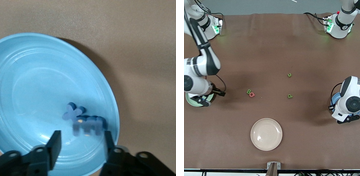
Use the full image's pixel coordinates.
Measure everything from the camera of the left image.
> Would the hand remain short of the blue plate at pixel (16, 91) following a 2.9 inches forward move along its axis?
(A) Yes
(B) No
B
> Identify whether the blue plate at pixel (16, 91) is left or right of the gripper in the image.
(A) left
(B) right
A
